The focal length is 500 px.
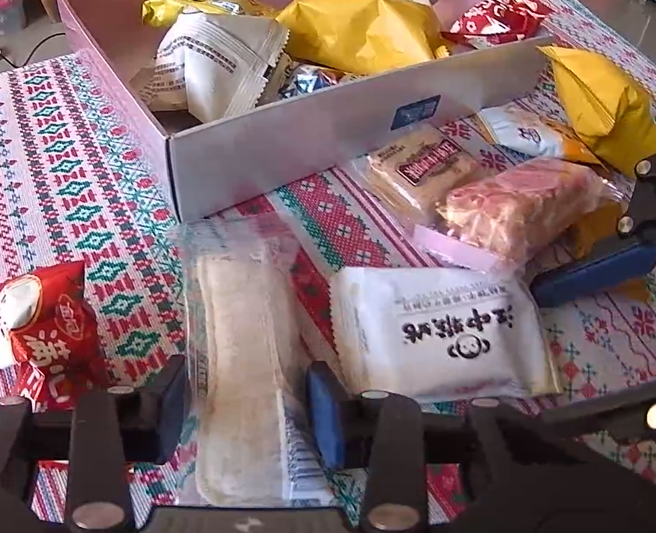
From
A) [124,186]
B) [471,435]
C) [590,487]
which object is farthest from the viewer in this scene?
[124,186]

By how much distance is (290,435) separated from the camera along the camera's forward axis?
14.0cm

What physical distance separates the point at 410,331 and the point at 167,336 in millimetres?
86

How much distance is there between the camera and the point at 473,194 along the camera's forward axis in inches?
7.34

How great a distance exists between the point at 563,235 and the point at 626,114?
0.273 feet

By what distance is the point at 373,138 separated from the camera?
0.765 ft

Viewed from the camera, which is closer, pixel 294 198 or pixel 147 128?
pixel 147 128

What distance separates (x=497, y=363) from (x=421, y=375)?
0.092 feet

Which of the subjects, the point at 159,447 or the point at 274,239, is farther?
the point at 274,239

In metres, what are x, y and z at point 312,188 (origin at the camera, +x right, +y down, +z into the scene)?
(-0.007, -0.035, 0.225)

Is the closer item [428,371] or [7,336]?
[7,336]

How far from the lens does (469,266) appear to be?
0.185 m

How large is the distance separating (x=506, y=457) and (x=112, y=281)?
0.512 feet

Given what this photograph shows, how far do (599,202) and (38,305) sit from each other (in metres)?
0.229

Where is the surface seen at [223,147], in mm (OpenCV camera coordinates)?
(-39, -45, 182)

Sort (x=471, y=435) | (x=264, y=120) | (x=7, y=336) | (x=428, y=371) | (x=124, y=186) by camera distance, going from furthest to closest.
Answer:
(x=124, y=186) > (x=264, y=120) > (x=428, y=371) > (x=7, y=336) > (x=471, y=435)

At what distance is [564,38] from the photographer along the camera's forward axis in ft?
1.282

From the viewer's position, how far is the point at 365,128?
8.81 inches

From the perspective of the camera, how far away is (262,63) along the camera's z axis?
225 millimetres

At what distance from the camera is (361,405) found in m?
0.110

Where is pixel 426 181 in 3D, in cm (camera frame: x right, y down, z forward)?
(4.2, -3.5, 20.5)

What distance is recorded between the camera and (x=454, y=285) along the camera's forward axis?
0.181m

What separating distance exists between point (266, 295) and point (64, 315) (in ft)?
0.212
